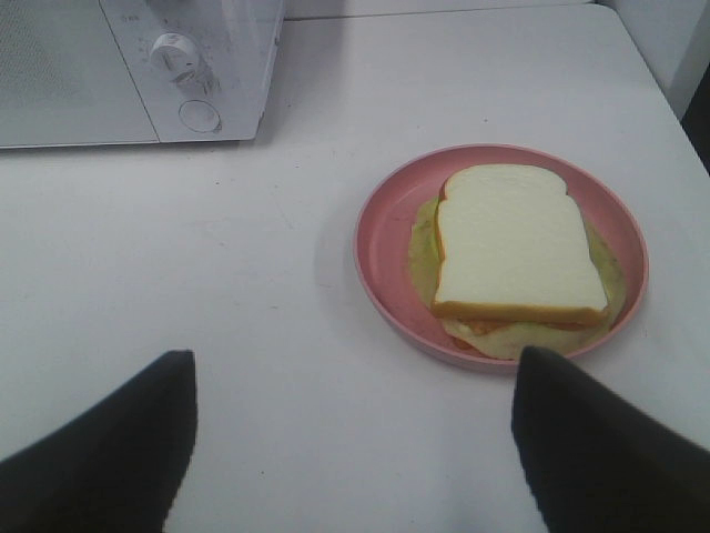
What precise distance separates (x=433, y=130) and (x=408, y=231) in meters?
0.141

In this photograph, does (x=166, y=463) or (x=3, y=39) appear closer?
(x=166, y=463)

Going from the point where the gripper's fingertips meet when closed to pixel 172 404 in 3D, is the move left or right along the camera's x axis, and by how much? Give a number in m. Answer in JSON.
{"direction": "left", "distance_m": 0.034}

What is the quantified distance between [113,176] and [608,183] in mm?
452

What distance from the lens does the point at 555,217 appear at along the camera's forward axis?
1.301ft

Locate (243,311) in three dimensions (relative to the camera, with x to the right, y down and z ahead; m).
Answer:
(-0.085, 0.051, 0.422)

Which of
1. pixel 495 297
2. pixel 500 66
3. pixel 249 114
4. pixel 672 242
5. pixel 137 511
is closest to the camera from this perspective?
pixel 137 511

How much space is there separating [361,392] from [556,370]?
28.2 cm

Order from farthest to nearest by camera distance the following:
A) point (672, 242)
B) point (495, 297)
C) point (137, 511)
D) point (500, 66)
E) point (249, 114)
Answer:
point (500, 66)
point (249, 114)
point (672, 242)
point (495, 297)
point (137, 511)

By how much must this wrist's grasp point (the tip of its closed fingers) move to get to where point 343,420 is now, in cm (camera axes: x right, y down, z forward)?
(-0.8, 8.3, 24.2)

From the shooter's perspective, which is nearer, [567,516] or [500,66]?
[567,516]

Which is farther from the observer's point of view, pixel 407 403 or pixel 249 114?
pixel 249 114

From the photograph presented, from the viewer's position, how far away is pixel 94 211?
50.2cm

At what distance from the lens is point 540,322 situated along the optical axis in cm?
36.6

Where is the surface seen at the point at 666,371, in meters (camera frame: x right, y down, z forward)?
(0.206, 0.084, 0.371)

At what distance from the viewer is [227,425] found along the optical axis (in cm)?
36.5

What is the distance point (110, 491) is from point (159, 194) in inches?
18.13

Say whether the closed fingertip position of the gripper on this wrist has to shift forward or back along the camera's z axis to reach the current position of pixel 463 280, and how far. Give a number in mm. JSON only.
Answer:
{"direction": "forward", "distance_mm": 245}

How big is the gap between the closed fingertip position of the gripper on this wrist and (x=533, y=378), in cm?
3.7

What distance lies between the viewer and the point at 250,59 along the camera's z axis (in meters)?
0.504

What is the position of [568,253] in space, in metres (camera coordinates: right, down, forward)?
(0.144, 0.006, 0.375)

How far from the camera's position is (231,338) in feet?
1.338

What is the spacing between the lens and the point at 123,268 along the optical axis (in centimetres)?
45.7

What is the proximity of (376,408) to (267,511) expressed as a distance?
90mm

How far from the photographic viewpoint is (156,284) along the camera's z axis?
17.46 inches

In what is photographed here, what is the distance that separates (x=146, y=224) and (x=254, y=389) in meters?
0.194

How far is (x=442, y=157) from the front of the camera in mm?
476
